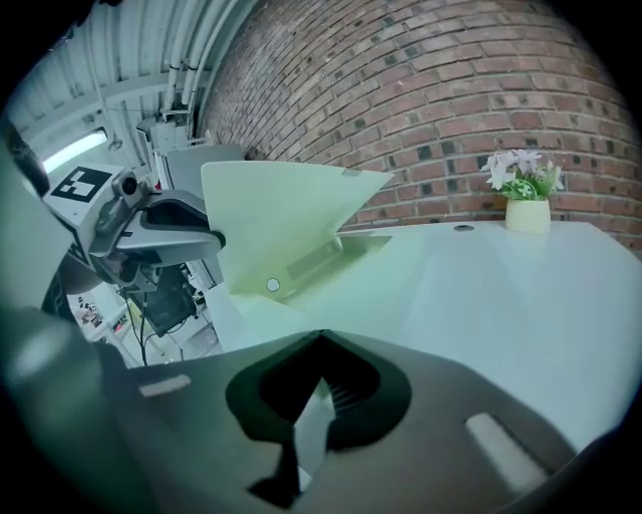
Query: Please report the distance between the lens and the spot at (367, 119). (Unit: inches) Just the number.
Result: 16.4
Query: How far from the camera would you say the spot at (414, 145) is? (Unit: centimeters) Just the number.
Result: 37.3
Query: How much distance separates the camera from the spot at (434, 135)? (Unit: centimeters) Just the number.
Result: 31.8
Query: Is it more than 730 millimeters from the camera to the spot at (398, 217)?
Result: No
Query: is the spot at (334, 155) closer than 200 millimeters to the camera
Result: No
